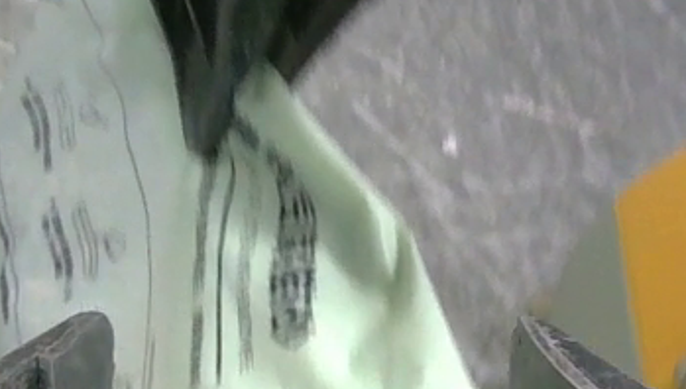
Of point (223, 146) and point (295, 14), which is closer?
point (295, 14)

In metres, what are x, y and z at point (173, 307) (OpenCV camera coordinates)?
(-0.044, 0.030, 0.221)

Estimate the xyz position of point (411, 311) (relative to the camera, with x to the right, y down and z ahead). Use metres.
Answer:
(0.015, 0.026, 0.189)

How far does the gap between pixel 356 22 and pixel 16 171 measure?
318mm

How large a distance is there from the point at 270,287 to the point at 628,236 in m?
0.278

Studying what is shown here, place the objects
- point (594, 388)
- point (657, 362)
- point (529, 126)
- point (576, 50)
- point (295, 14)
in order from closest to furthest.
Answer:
point (594, 388) < point (295, 14) < point (657, 362) < point (529, 126) < point (576, 50)

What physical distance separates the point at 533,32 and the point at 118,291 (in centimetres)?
46.2

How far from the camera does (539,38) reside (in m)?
0.634

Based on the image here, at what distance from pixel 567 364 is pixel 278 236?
0.107 meters

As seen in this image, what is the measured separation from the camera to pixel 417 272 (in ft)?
0.647

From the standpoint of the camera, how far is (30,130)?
27.7cm

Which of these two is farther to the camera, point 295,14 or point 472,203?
point 472,203

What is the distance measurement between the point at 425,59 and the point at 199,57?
1.158 ft

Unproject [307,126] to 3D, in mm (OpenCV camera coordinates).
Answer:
(-9, -17, 216)

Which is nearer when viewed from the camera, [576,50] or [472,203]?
[472,203]

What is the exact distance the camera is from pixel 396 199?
506 millimetres

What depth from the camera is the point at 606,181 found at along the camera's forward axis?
0.597 m

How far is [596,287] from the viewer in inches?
17.45

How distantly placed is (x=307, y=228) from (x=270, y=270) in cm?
1.4

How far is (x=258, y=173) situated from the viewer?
229mm

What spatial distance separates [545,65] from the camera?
0.622m

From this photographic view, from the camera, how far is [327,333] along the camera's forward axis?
18.8 centimetres

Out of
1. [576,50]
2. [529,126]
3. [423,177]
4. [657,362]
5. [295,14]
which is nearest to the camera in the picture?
[295,14]
